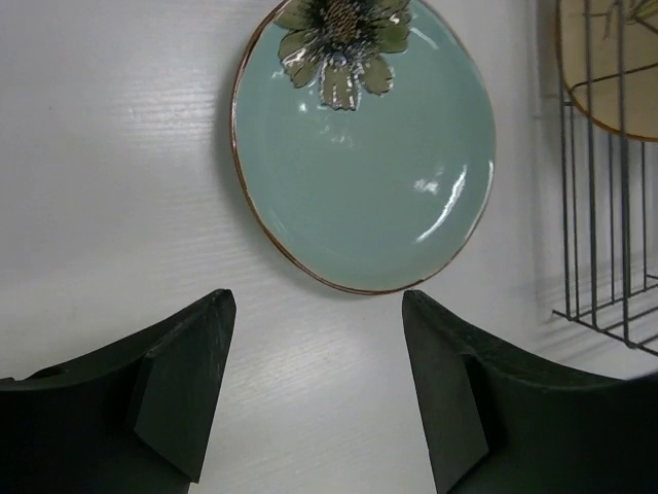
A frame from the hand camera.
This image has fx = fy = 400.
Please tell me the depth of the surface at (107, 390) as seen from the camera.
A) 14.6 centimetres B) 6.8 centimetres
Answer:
B
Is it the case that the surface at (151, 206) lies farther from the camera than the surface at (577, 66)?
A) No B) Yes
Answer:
A
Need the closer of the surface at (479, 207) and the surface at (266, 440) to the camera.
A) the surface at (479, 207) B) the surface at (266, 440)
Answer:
B
